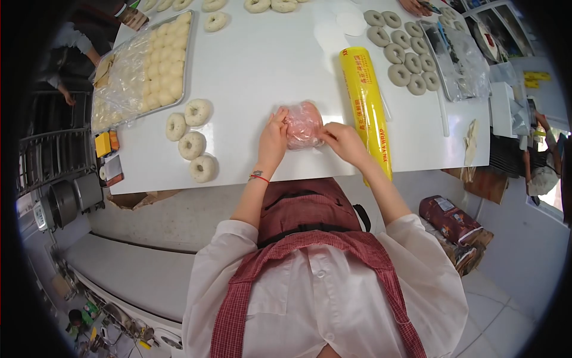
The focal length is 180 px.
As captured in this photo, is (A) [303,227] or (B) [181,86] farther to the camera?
(B) [181,86]

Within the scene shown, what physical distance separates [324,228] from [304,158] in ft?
0.826

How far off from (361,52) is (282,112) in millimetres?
289

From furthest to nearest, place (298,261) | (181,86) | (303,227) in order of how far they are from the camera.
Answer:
(181,86) → (303,227) → (298,261)

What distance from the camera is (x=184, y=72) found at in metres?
0.423

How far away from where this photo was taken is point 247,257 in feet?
0.984

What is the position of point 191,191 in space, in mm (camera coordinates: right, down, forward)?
(-837, 76, 1288)

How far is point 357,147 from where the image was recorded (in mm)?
370

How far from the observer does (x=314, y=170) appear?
590 mm

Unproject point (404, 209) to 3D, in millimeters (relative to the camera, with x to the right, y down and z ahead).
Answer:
(234, 60, 344)

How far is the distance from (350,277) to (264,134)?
35.5cm

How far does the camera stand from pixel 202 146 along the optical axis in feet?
1.674

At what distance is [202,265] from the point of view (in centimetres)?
26.9

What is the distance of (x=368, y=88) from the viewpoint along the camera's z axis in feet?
1.397

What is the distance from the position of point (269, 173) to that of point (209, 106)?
287mm

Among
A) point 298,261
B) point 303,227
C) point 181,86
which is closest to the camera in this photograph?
point 298,261

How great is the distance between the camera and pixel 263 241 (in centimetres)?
40.5

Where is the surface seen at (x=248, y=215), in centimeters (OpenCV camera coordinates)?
(-10.3, 7.3, 38.0)

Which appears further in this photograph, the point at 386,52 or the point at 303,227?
the point at 386,52

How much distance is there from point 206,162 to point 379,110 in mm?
525

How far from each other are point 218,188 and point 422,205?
1867 millimetres

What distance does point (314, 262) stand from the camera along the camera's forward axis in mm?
239

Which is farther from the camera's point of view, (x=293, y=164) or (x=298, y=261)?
(x=293, y=164)
